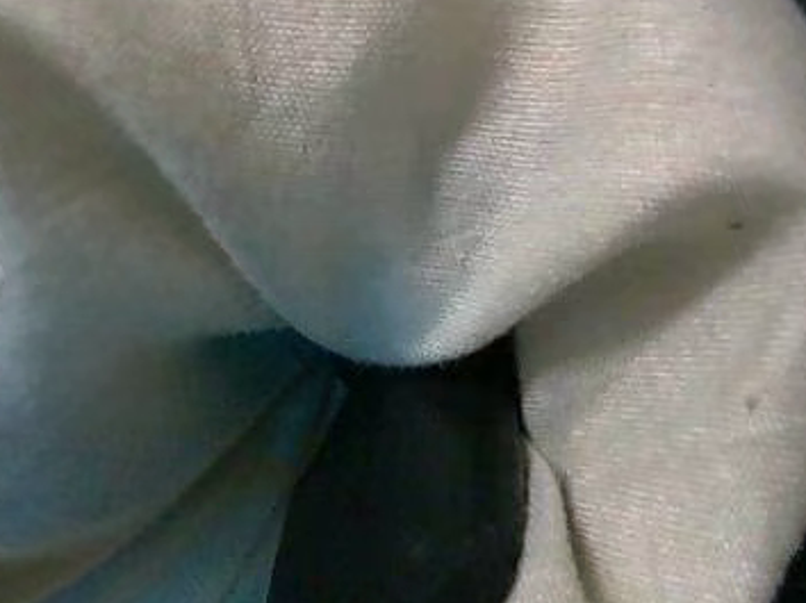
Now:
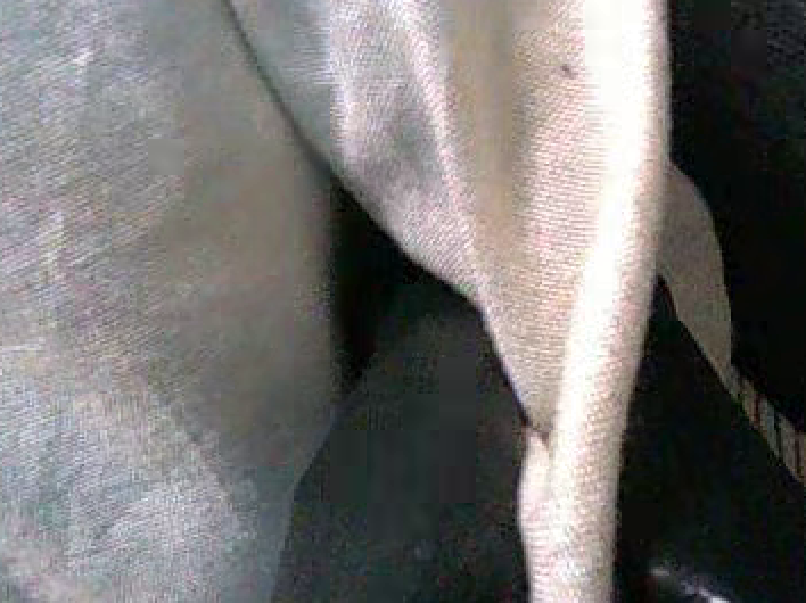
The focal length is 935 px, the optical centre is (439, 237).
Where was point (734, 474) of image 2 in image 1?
on the gripper
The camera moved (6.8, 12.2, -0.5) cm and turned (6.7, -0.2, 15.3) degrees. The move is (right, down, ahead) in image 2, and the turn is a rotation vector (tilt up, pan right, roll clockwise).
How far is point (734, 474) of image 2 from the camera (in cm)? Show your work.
In image 1: it moves with the camera, so can't triangulate
Depth ~ 6.0 cm
